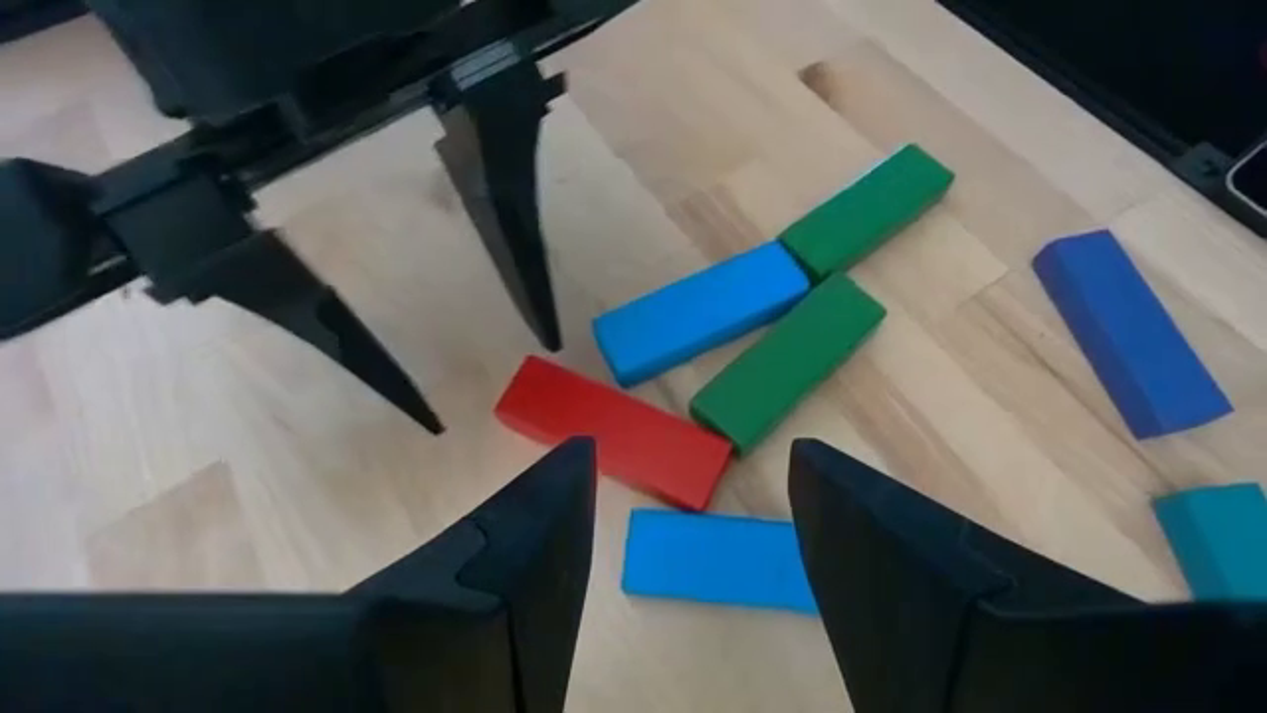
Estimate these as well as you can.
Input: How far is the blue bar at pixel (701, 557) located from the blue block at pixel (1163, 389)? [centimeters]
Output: 16 centimeters
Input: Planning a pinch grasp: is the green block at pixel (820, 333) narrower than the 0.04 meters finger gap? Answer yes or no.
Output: Yes
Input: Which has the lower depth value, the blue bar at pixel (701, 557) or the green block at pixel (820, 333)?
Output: The blue bar
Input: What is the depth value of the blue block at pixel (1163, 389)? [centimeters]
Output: 21 centimeters
